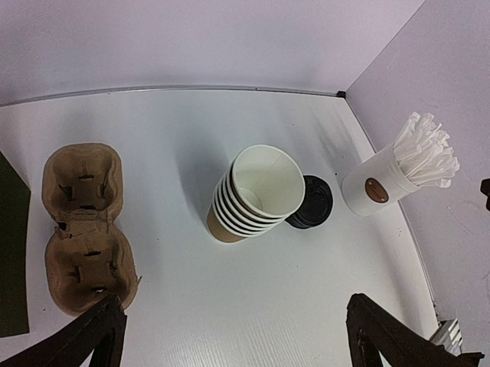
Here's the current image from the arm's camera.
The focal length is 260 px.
Which direction, as seen by the camera, would carry the brown pulp cup carrier toward the brown logo rather than away from it: right or left? Right
Suppose the picture is reflected across a vertical line. Would the brown pulp cup carrier then sit to the left or right of the brown logo? Right
Would the lens need a longer focus distance for the brown logo than for the brown pulp cup carrier? Yes
